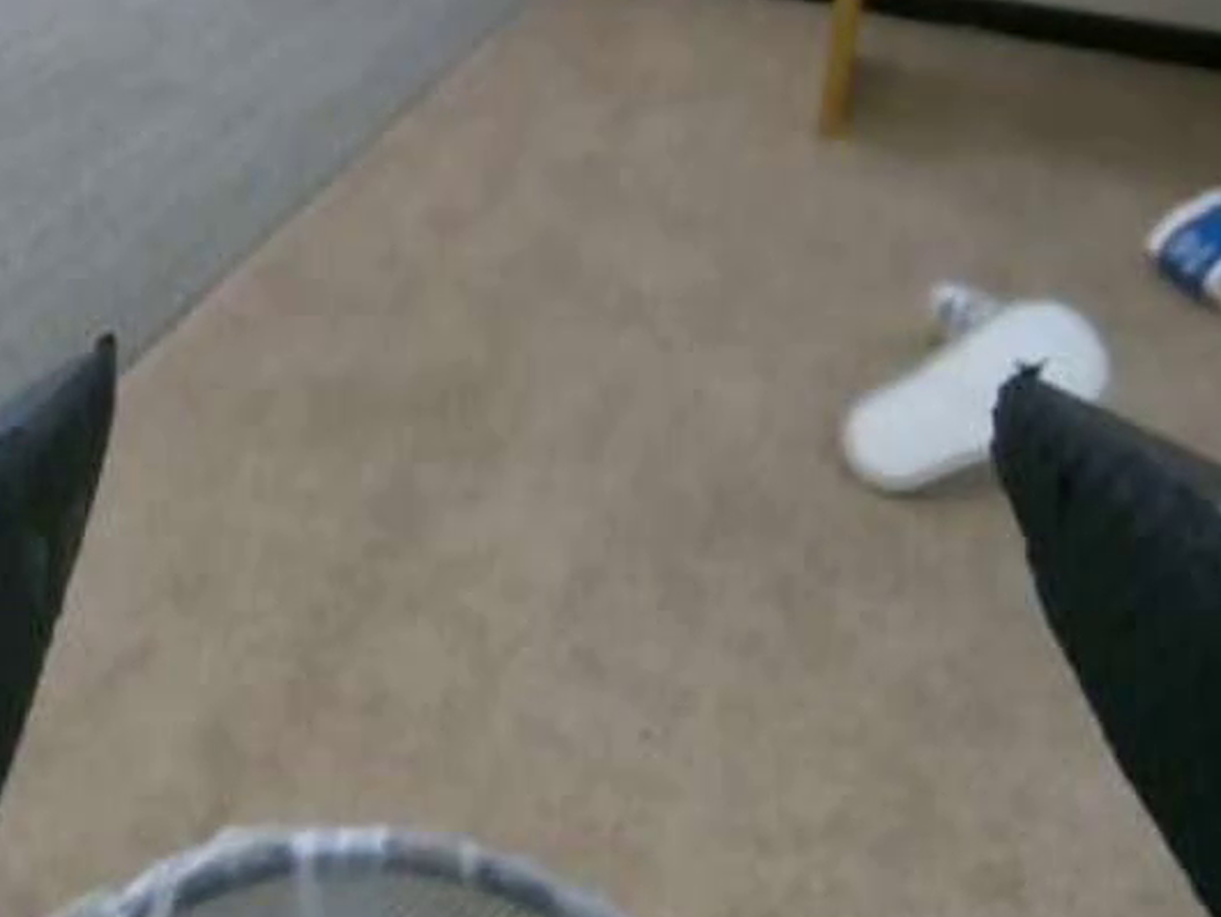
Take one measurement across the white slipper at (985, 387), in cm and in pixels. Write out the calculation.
Real size: about 24.0 cm
Edges: (849, 463), (1093, 329)
Size in pixels = sqrt((1093 - 849)^2 + (463 - 329)^2) = 278 px
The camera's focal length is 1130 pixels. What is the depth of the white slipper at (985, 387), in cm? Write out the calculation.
Depth = focal length * real size / size in pixels = 1130 * 24.0 / 278 = 97.6 cm
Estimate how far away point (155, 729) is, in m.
0.70
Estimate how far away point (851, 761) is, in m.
0.70
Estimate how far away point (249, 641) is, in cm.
76.4
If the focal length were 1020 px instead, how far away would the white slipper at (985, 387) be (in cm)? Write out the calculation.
Depth = focal length * real size / size in pixels = 1020 * 24.0 / 278 = 88.1 cm
